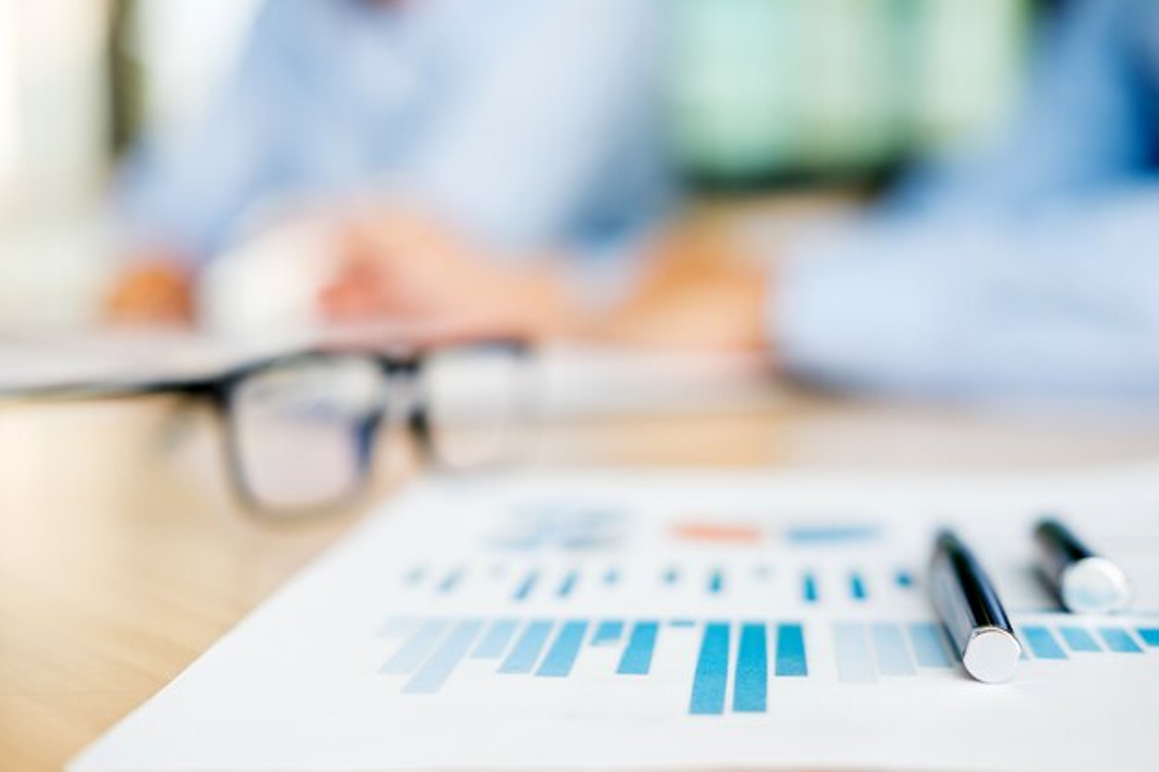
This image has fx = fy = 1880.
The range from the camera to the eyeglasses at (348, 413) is 70.9cm.
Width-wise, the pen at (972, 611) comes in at 1.2cm.
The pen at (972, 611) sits 38.0cm from the camera.
